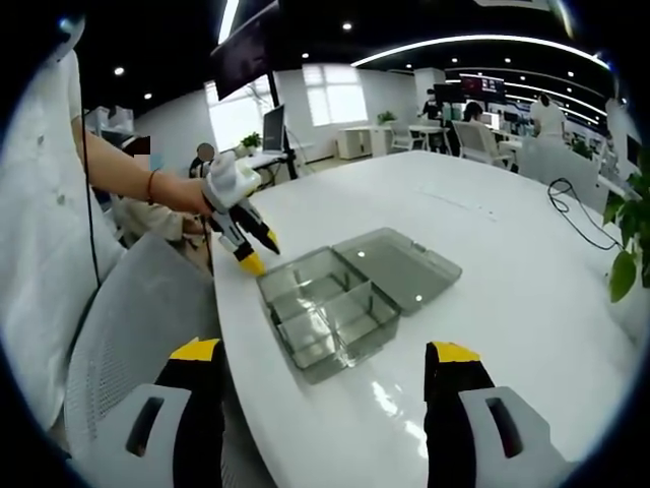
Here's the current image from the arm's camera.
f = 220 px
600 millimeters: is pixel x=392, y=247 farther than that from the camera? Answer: No
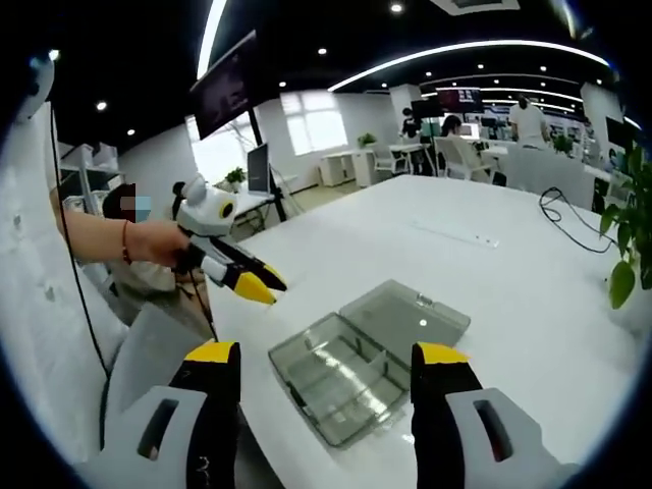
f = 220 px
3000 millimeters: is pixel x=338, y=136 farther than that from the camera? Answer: Yes
